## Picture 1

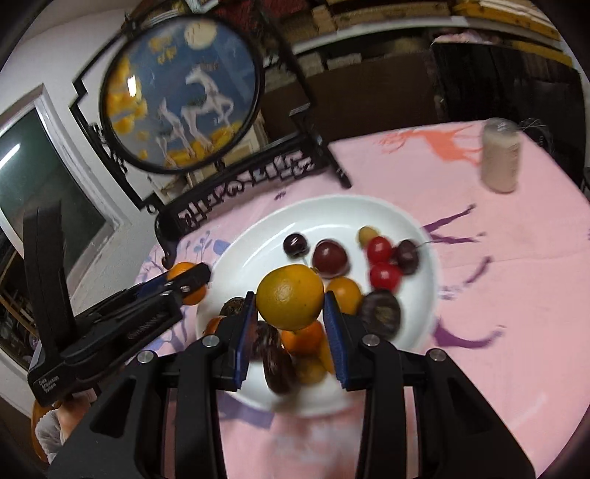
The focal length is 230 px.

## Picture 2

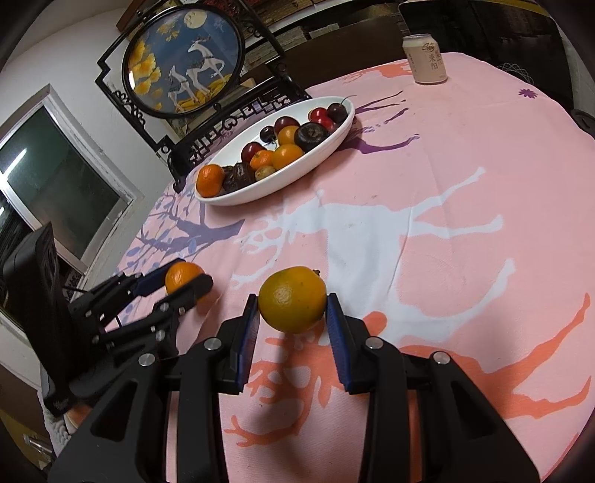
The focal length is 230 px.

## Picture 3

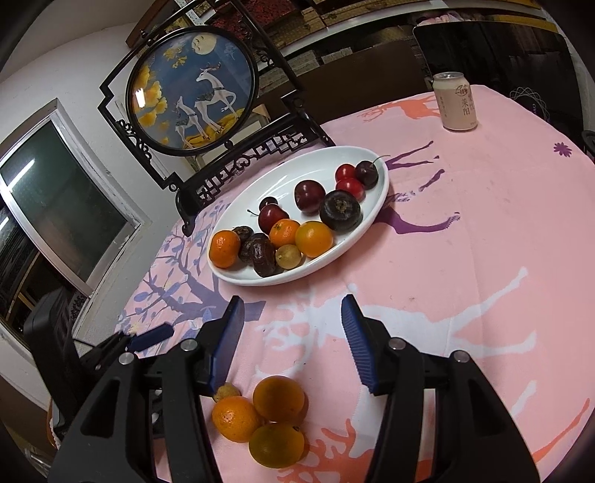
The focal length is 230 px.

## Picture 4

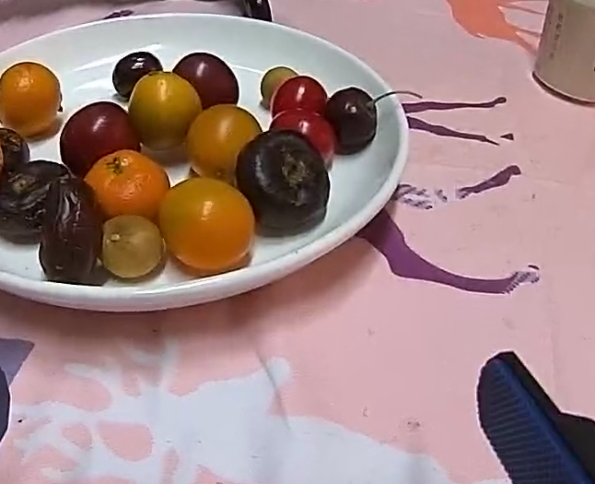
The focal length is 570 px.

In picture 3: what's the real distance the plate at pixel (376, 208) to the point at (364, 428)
Roughly 17.6 cm.

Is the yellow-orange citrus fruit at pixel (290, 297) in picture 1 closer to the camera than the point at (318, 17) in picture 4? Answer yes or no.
Yes.

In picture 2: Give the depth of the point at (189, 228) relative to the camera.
Roughly 32.0 cm.

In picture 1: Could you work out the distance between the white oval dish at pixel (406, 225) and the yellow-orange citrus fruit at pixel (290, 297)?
Roughly 16.2 cm.

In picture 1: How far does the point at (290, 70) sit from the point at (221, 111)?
Roughly 13.3 cm.

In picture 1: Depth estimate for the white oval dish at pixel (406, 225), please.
Roughly 21.3 cm.

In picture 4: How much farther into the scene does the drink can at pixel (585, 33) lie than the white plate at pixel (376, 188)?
Roughly 10.2 cm.

